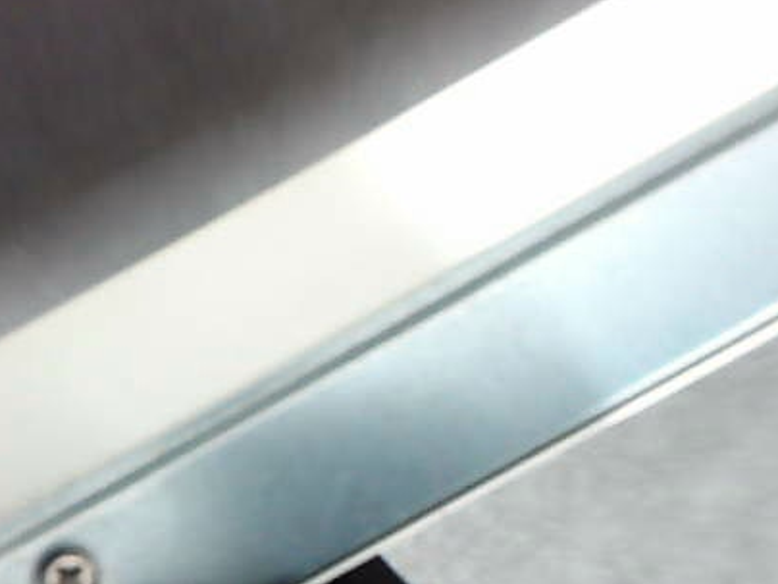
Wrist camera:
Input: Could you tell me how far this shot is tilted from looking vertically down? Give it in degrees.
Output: 9°
